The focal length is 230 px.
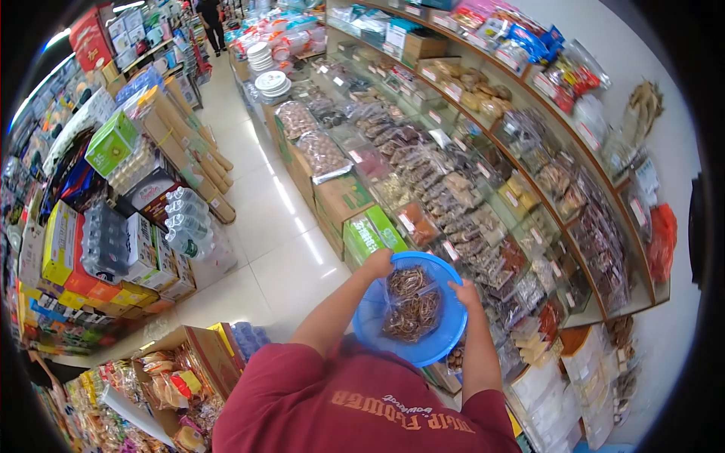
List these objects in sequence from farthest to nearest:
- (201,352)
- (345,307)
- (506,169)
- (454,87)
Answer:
1. (506,169)
2. (454,87)
3. (201,352)
4. (345,307)

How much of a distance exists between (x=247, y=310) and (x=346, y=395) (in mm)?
1870

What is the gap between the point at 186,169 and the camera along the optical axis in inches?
46.67

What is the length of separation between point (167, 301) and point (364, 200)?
1.787m

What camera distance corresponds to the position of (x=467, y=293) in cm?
59.1

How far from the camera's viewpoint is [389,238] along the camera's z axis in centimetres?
105.2

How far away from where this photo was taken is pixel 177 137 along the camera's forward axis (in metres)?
1.073

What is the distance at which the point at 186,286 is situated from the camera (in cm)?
142.9

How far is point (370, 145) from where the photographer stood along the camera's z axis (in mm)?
1225

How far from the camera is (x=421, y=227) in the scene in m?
1.039

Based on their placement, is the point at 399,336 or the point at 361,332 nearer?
the point at 361,332

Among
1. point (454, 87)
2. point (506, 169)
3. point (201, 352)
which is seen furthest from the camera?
point (506, 169)

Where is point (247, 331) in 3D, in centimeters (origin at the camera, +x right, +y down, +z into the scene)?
(-61.9, 58.0, 116.4)

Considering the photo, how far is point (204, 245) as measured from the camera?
1.262 m

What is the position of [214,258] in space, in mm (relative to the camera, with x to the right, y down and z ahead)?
(-961, 183, 1395)

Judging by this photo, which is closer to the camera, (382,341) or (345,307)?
(345,307)

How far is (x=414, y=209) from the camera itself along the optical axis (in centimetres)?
107.9

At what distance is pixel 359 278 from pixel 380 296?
0.210 metres

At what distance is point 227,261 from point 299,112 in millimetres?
1159

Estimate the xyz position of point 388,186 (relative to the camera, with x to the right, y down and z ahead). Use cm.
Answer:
(17.1, -22.1, 110.4)

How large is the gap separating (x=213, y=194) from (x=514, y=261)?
1.947 m

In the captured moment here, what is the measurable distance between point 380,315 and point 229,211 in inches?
60.72

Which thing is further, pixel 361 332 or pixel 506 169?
pixel 506 169
